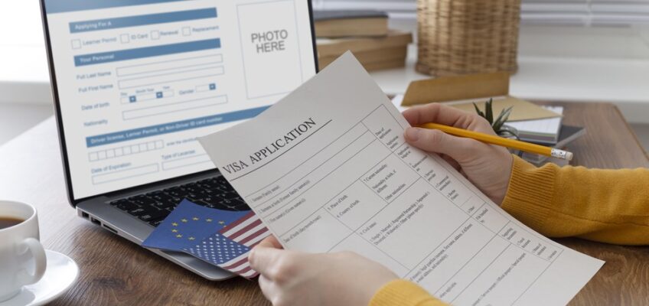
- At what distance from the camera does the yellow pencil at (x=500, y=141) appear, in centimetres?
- Around 125.5 centimetres.
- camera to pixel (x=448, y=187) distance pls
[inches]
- Around 48.3 inches.
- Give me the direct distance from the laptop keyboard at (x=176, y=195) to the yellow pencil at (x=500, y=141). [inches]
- Around 15.6 inches.
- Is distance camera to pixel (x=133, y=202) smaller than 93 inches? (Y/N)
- Y.
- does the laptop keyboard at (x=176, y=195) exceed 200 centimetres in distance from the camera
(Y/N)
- N.
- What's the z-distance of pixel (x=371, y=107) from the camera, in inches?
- Around 48.4 inches.
